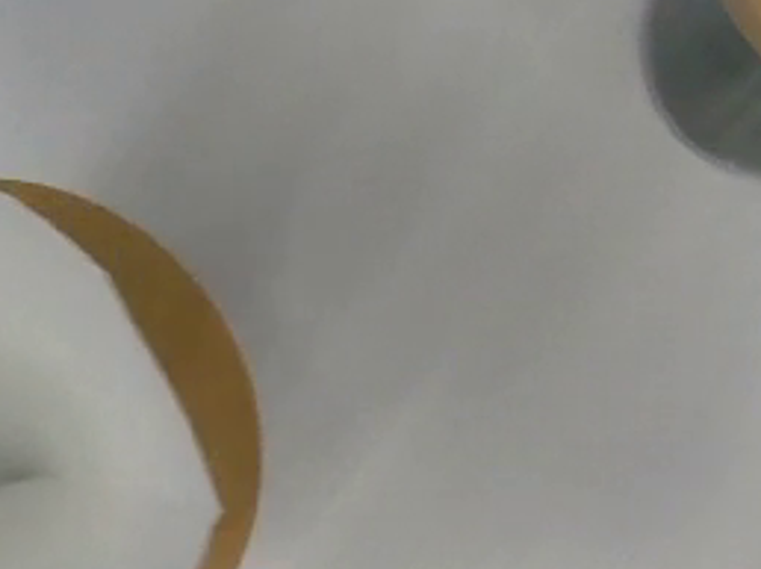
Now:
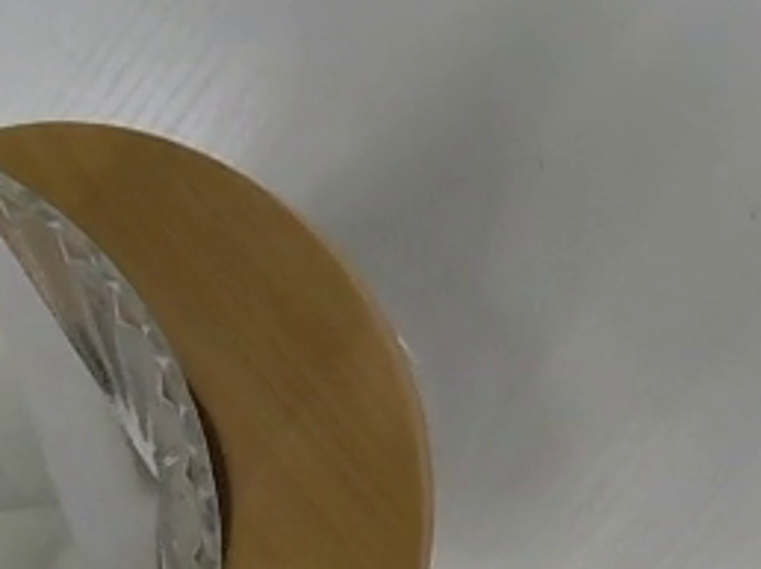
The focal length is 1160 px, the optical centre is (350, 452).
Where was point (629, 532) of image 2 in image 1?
[377, 494]
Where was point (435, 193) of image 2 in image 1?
[222, 227]
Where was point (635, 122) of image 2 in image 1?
[378, 179]
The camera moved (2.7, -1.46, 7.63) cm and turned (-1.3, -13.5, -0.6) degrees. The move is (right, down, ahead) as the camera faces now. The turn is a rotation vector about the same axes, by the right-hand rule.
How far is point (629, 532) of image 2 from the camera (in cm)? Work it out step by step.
Match in image 1: (377, 494)
Lens distortion: small
With the camera's turn undone = (377, 494) rotated by (1.3, 13.5, 0.6) degrees = (657, 470)
Disparity in y = 470 − 532 = -62 px
Pixels from centre = 470 − 452 = 18 px
Depth = (focal length × move down − pixels from centre × move ahead) ÷ disparity = (1160 × (-1.46) − 18 × 7.63) ÷ (-62) = (-1693.6 − 137.34) ÷ (-62) = -1830.94 ÷ (-62) = 29.5 cm
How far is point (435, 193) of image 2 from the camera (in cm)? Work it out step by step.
Match in image 1: (222, 227)
Lens distortion: small
With the camera's turn undone = (222, 227) rotated by (1.3, 13.5, 0.6) degrees = (499, 199)
Disparity in x = 499 − 435 = 64 px
Pixels from centre = 499 − 350 = 149 px
Depth = (focal length × move right − pixels from centre × move ahead) ÷ disparity = (1160 × 2.7 − 149 × 7.63) ÷ 64 = (3132 − 1136.87) ÷ 64 = 1995.13 ÷ 64 = 31.2 cm
